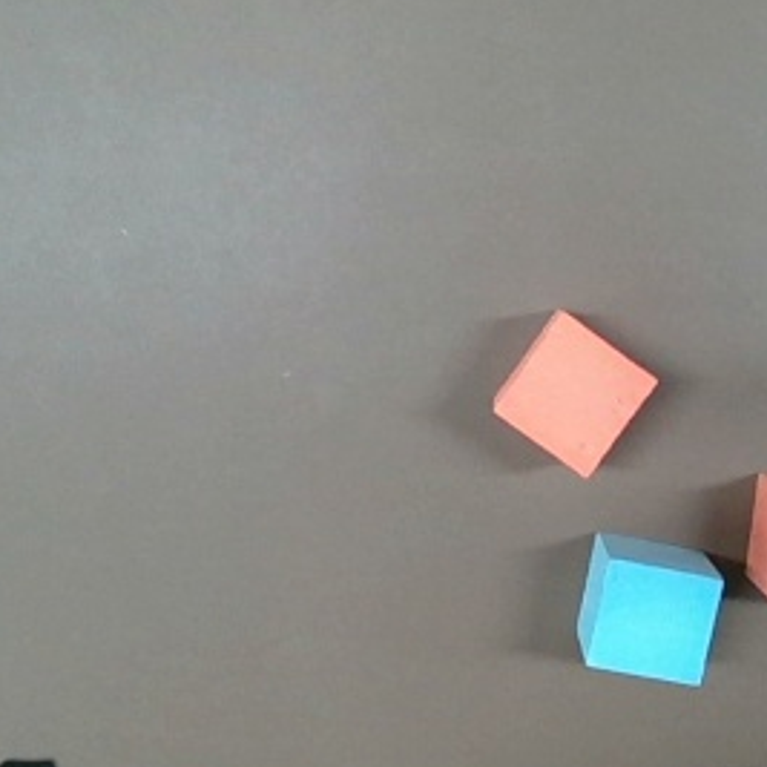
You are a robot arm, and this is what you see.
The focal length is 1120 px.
The orange block at (575, 389) is approximately 6.1 cm in width.
The orange block at (575, 389) sits 56.3 cm from the camera.
The light blue block at (653, 596) and the orange block at (575, 389) are 11.5 cm apart.
